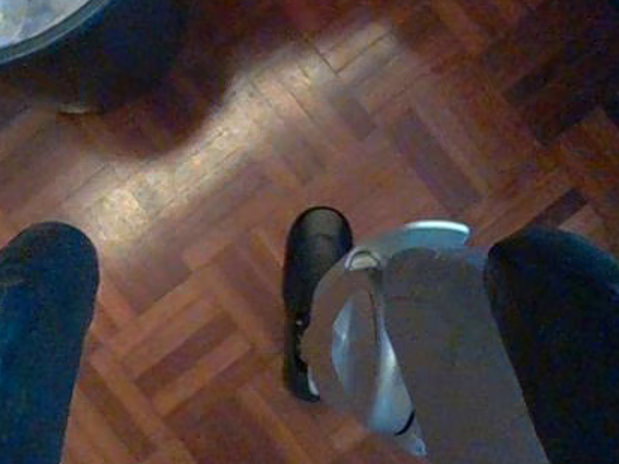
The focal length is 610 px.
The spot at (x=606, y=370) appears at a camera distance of 3 in.
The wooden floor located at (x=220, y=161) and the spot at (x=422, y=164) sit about 8 in from each other.
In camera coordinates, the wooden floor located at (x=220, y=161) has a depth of 25 in.
